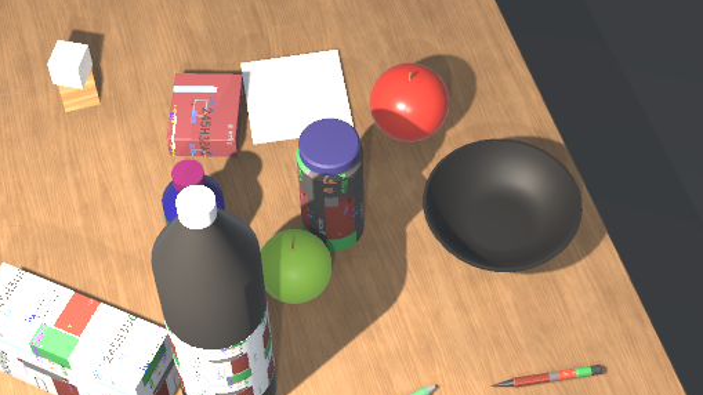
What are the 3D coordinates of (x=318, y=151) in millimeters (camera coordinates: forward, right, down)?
(1334, -30, -42)

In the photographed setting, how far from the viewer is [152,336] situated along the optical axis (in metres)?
1.287

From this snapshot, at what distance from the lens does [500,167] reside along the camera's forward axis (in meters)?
1.478

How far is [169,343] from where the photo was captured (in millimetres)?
1303

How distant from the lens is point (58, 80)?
151.4cm

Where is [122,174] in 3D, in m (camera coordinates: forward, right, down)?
(1.502, -0.235, -0.023)

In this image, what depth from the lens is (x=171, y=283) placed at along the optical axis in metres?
1.151

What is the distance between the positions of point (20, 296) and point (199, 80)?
334 mm

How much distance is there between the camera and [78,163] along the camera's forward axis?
4.956ft

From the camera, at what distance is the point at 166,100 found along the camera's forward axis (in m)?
1.555

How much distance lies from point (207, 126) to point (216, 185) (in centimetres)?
14.7

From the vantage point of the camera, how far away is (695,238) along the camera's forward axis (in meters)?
2.286

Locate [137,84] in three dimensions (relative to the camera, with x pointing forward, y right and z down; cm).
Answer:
(156.7, -23.0, -12.1)

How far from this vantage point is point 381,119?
58.24 inches
